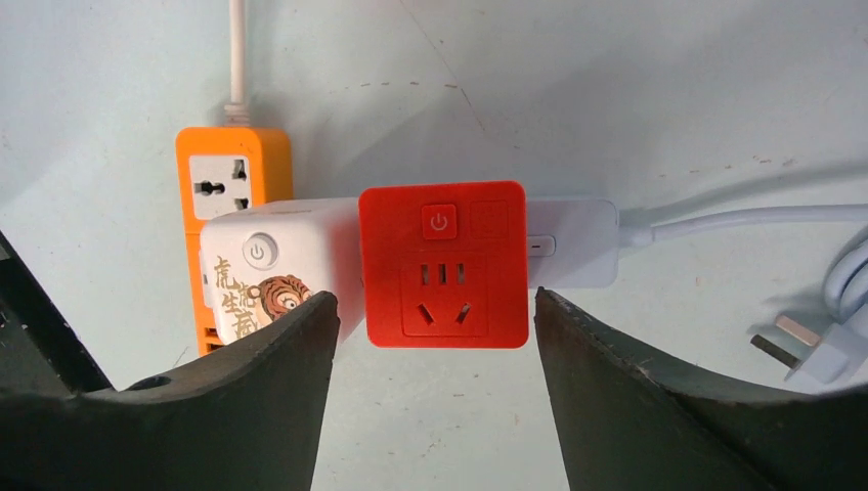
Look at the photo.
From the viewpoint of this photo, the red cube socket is 6 in away.
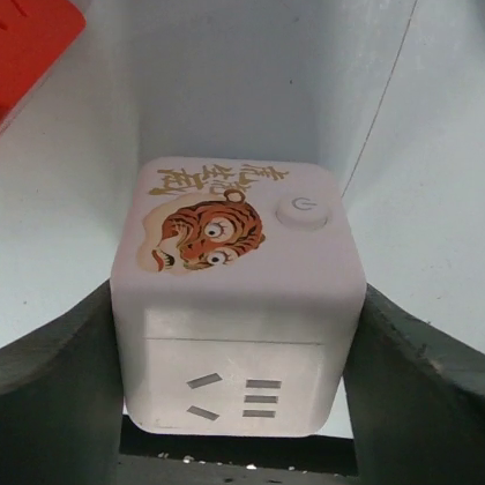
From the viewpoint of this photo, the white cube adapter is 4 in away.
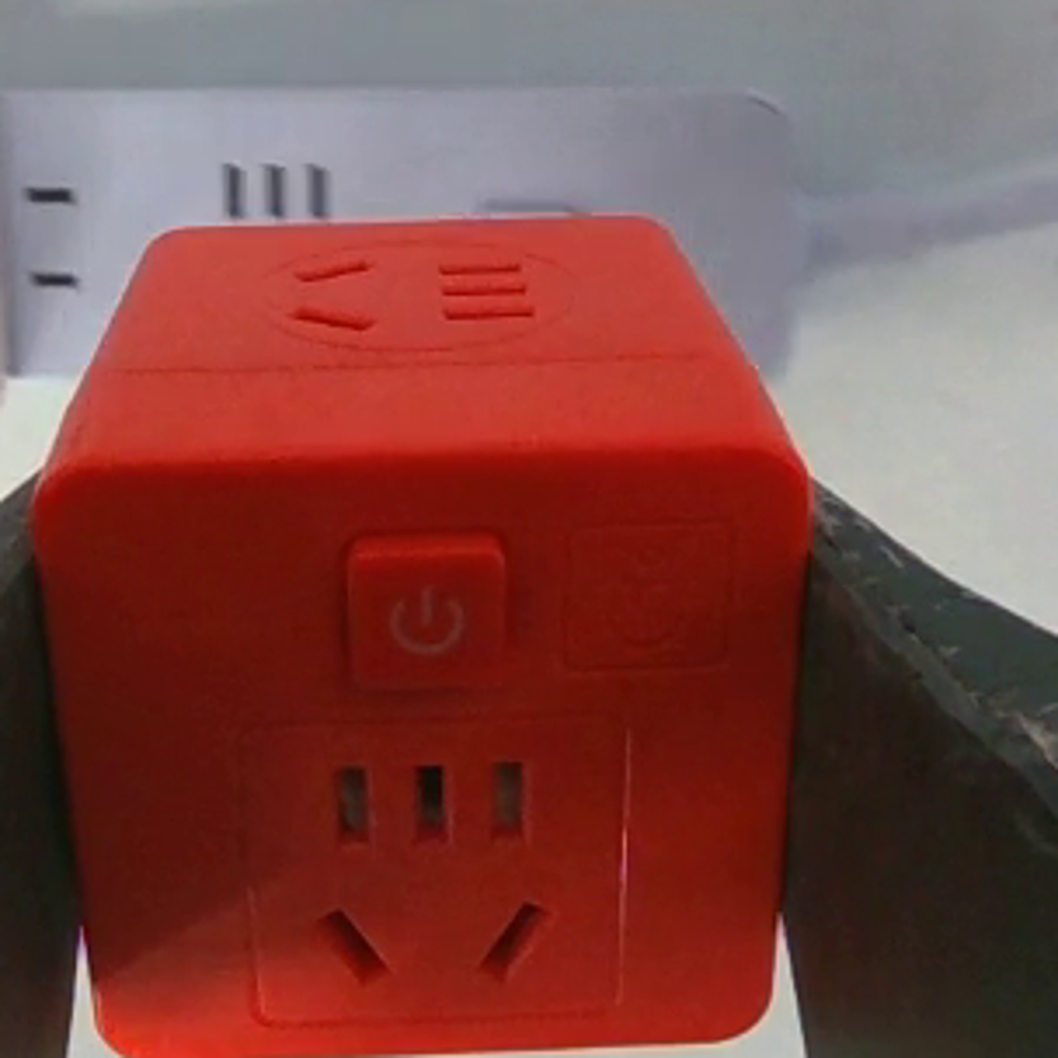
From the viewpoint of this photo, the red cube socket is 4 in away.
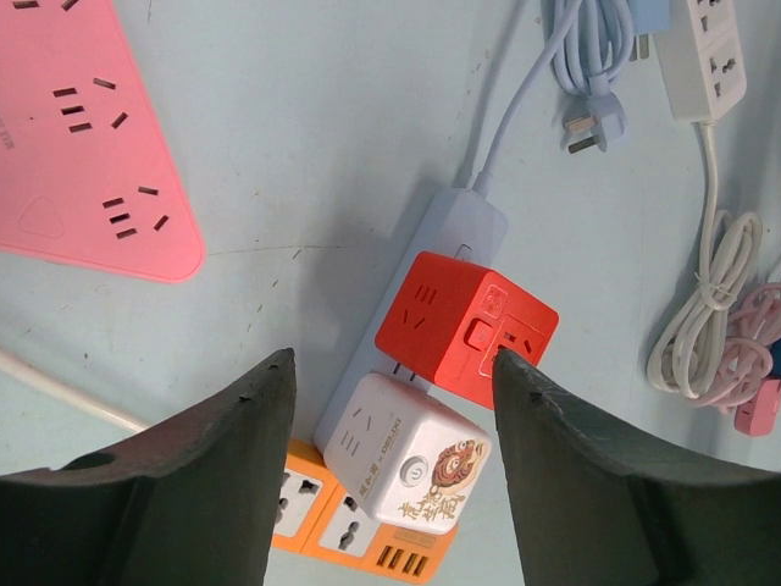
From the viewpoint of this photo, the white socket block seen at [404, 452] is 9 in away.
